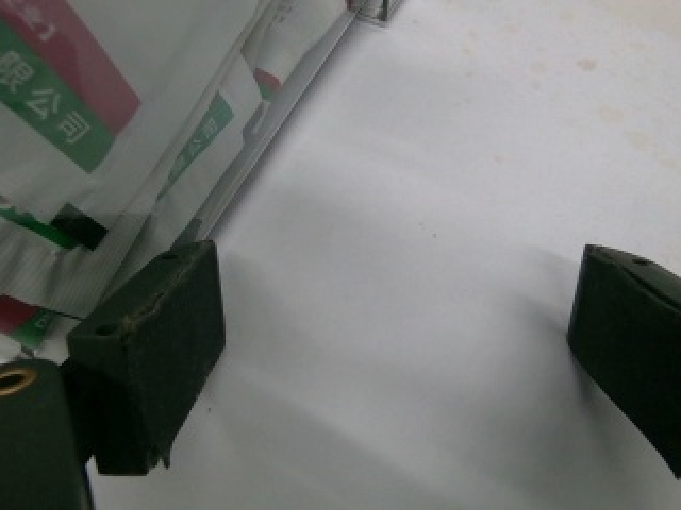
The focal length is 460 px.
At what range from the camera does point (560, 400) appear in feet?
0.320

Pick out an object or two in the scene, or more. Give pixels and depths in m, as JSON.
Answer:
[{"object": "sachets", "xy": [5, 128], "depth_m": 0.056}]

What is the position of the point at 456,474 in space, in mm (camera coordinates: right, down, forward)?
(23, 44, 92)

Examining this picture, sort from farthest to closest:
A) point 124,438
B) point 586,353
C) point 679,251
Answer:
point 679,251, point 586,353, point 124,438

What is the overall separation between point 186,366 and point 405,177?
75mm

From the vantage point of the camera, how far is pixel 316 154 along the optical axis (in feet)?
0.418

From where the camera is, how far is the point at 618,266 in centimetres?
7.8

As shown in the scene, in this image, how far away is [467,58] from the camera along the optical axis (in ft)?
0.471

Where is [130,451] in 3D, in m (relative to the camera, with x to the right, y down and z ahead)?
(-0.028, 0.027, 0.064)

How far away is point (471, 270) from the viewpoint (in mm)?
111

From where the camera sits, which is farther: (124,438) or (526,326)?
(526,326)

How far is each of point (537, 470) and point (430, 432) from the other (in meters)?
0.022

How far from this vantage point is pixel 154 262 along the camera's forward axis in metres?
0.081

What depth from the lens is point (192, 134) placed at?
89 mm

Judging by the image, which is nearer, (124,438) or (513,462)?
(124,438)

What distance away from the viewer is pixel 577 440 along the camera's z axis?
0.094 m

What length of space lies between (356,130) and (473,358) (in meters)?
0.070

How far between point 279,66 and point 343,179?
33 mm
